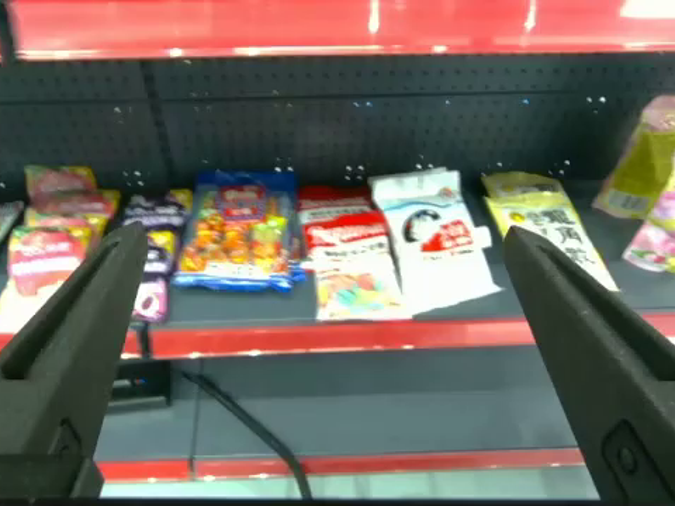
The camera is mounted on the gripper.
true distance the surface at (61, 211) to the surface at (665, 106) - 90.0 centimetres
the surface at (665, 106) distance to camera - 68.8 centimetres
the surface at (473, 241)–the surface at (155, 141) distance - 50.7 centimetres
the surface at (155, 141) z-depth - 70.4 centimetres
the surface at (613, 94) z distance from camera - 74.7 centimetres
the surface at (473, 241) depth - 68.1 centimetres
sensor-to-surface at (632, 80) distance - 73.3 centimetres
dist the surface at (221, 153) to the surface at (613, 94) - 61.4 centimetres
